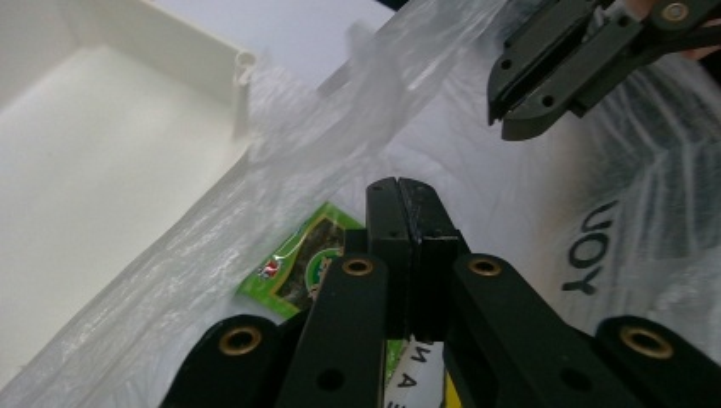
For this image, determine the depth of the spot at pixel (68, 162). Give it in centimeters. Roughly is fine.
31 cm.

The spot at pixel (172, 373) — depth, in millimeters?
I'd say 270 mm.

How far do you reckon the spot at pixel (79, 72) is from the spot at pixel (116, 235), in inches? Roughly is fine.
Straight line: 7 in.

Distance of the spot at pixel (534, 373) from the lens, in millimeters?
49 mm or so.

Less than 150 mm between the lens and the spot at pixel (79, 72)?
No.

